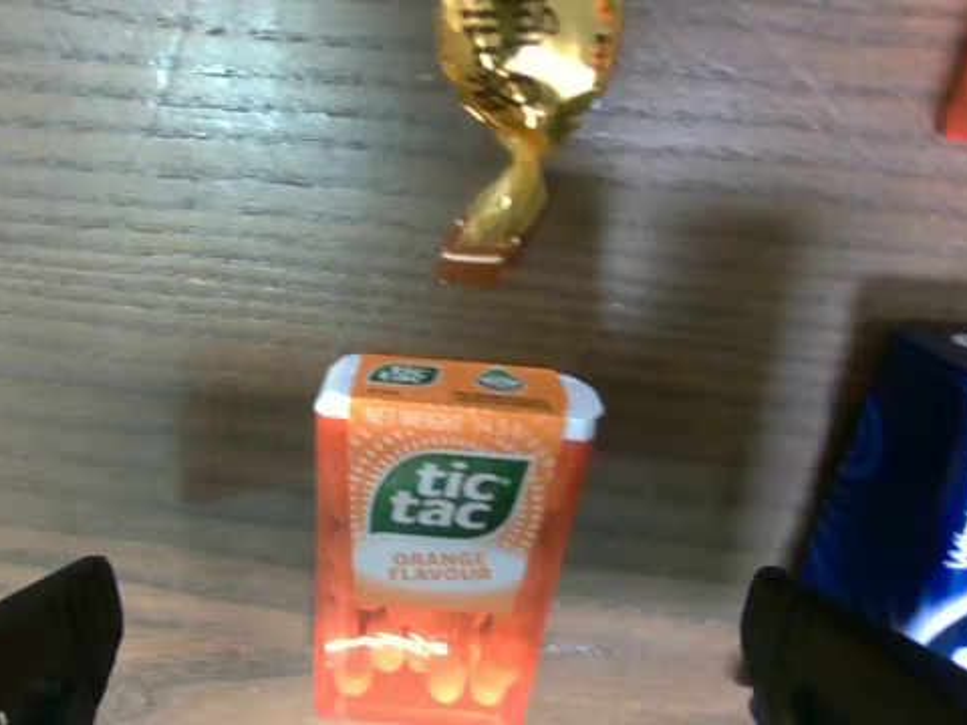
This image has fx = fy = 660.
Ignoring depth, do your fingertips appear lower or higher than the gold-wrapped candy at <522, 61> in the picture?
In the picture, the fingertips appear lower than the gold-wrapped candy at <522, 61>.

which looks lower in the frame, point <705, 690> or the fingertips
Point <705, 690> is lower in the frame.

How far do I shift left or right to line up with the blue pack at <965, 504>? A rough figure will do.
It comes to 7 cm to the right.

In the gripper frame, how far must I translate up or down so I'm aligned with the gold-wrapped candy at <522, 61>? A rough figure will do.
It's 7 cm up in the gripper's frame.

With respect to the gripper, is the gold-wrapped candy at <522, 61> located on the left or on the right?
Right, that's it.

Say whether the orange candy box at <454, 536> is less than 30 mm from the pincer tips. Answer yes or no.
Yes

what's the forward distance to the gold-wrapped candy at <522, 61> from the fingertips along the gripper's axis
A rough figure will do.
Roughly 1 cm ahead of the tips.

